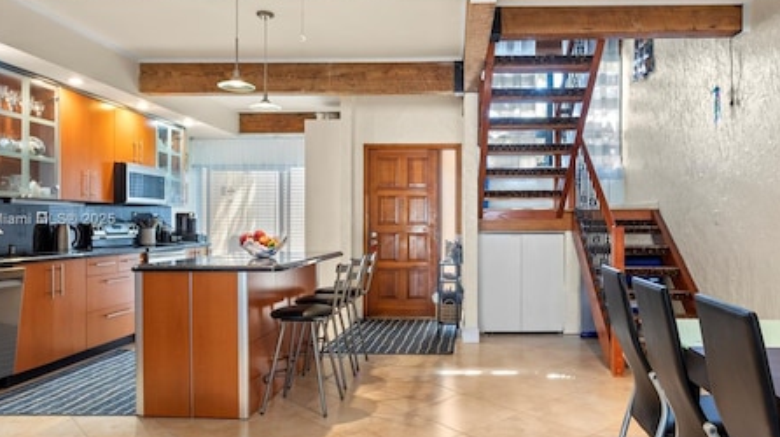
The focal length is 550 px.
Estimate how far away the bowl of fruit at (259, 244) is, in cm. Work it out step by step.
Edge pixels: (239, 236), (279, 252)
Real size ≈ 30.0 cm
Size in pixels = √((279 - 239)² + (252 - 236)²) = 43 px
Depth = focal length · real size / size in pixels = 550 · 30.0 / 43 = 383.7 cm
